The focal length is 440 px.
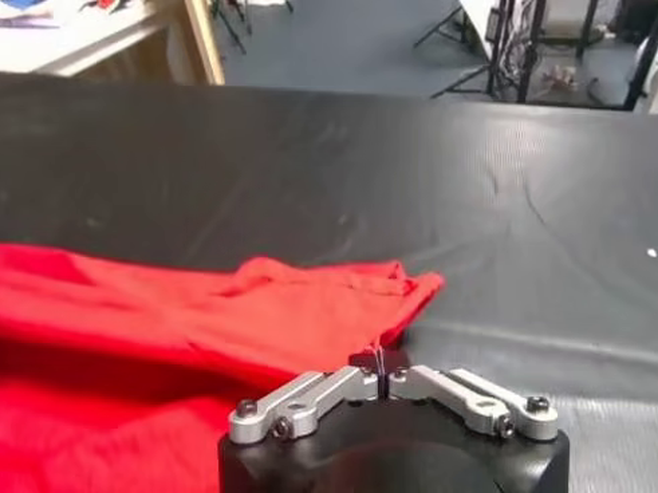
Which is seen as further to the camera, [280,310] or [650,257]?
[650,257]

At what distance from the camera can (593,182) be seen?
0.397m

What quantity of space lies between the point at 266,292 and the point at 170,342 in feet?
0.228

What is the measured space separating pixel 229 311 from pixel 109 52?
3.058 feet

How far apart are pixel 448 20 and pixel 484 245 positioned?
12.032ft

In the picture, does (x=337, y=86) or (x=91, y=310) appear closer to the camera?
(x=91, y=310)

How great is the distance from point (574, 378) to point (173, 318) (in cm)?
24.0

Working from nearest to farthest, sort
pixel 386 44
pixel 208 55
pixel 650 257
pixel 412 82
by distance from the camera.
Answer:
1. pixel 650 257
2. pixel 208 55
3. pixel 412 82
4. pixel 386 44

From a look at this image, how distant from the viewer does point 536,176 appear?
1.348 ft

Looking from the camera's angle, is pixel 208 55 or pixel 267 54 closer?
pixel 208 55

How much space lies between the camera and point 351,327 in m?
0.275

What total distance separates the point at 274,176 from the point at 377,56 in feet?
9.481

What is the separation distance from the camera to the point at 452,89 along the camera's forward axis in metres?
2.257

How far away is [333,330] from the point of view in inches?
10.76

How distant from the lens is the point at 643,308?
0.939 feet

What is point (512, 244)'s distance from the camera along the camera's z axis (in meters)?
0.345

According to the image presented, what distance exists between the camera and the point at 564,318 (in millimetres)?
287

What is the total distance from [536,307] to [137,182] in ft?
1.267

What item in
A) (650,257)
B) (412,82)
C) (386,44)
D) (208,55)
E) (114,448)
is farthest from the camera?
(386,44)

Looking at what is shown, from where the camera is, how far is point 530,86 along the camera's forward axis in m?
2.396

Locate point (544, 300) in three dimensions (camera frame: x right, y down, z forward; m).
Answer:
(0.152, 0.038, 0.300)

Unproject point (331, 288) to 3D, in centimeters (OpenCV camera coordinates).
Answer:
(0.2, 2.8, 29.4)

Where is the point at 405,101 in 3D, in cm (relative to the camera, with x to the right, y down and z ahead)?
(9.6, -18.1, 54.8)
